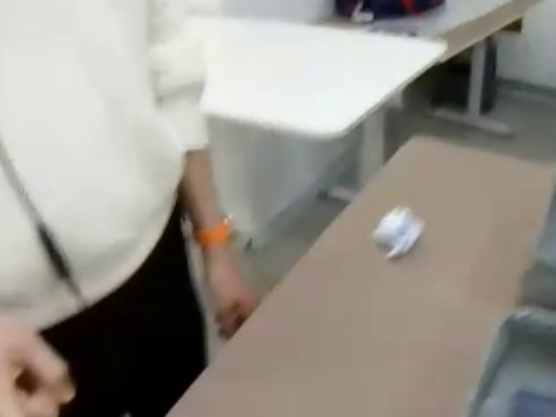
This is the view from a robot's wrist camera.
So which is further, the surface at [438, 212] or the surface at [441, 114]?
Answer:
The surface at [441, 114].
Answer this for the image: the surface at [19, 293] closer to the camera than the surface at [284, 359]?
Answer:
Yep.
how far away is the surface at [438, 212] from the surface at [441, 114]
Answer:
241.2 centimeters.
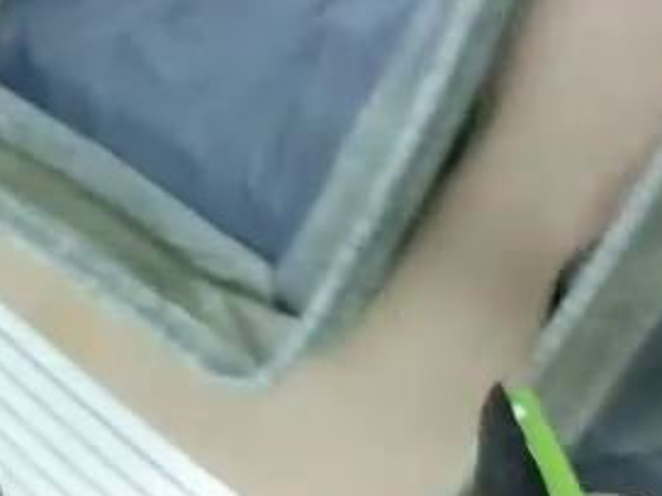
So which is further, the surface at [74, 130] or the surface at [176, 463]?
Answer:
The surface at [176, 463].
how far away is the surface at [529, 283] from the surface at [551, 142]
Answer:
6.2 centimeters.
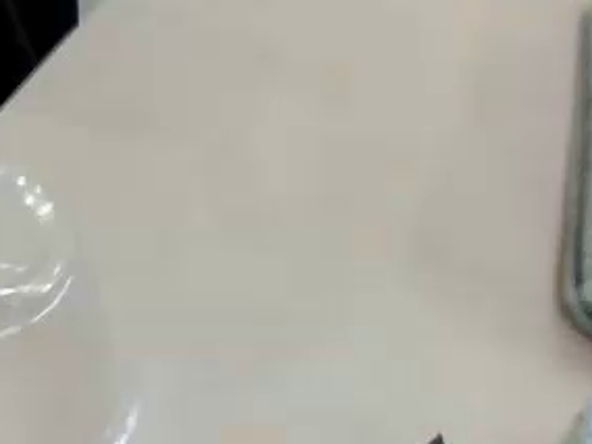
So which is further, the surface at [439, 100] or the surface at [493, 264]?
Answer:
The surface at [439, 100].
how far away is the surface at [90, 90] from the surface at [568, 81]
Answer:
28.5 centimeters.
